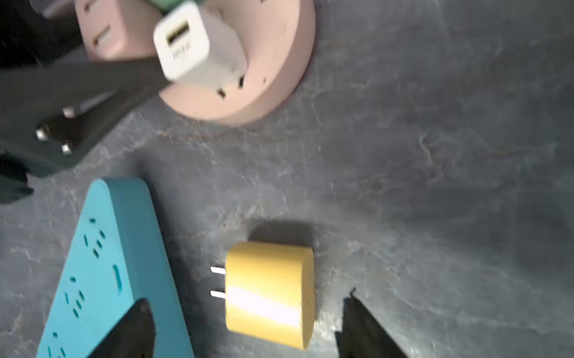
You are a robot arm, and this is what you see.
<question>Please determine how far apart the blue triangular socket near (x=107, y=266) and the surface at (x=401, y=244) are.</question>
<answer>about 165 millimeters</answer>
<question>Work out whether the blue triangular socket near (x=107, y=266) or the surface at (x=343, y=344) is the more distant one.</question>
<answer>the blue triangular socket near (x=107, y=266)</answer>
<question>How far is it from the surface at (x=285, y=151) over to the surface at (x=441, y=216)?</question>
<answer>about 83 millimeters</answer>
